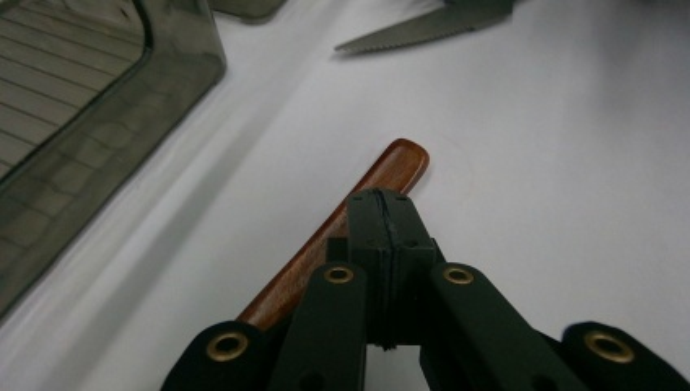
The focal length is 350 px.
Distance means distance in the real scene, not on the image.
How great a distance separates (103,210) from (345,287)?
9.8cm

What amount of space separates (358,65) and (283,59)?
3.4 centimetres

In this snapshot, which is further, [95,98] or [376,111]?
[376,111]

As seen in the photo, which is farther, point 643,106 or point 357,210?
point 643,106

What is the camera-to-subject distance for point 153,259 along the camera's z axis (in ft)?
0.36

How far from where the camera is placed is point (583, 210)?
0.12 metres

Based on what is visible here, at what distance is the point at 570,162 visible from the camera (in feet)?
0.45

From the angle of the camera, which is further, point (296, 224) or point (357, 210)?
point (296, 224)

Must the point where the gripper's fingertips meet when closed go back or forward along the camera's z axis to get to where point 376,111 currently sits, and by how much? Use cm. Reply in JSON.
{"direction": "forward", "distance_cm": 3.3}

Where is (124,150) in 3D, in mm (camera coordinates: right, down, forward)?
(-73, -15, 116)

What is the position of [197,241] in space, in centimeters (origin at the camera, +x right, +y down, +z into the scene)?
(-4.8, 1.5, 11.5)

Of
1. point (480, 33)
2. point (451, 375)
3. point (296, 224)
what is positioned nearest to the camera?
point (451, 375)

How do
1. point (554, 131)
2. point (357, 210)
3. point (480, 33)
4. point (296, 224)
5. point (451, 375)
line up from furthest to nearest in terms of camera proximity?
1. point (480, 33)
2. point (554, 131)
3. point (296, 224)
4. point (357, 210)
5. point (451, 375)

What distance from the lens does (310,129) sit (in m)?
0.14

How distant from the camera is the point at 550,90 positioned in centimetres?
15.6

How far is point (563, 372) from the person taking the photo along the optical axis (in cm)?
4.8

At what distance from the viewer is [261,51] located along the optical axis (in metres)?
0.16

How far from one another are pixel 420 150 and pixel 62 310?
12.4 centimetres

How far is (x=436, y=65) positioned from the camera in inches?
6.38

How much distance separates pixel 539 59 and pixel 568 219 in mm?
86

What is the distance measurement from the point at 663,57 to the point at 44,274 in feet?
0.88

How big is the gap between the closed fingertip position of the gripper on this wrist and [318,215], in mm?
20

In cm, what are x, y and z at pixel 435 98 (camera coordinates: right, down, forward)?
(3.9, -4.2, 15.1)

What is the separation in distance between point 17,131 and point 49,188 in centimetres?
6.4

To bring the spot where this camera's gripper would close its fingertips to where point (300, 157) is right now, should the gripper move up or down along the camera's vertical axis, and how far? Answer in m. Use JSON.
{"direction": "up", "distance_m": 0.022}

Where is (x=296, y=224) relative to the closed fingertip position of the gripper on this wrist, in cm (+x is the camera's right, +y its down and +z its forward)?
(-2.6, 0.2, 0.6)

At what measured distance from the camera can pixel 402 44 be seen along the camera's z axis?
0.542 ft
